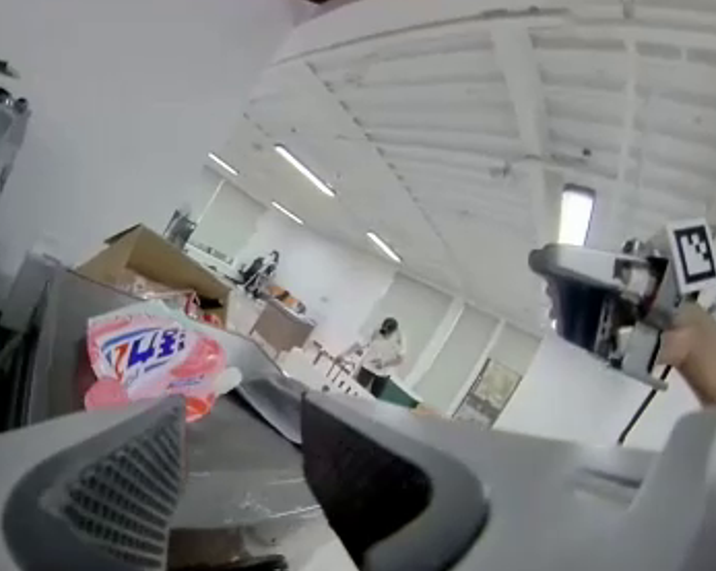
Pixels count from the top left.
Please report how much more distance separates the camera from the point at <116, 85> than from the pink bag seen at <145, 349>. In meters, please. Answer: about 0.6 meters
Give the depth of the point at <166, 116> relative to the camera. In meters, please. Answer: about 1.1 meters
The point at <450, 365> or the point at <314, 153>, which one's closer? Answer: the point at <314, 153>
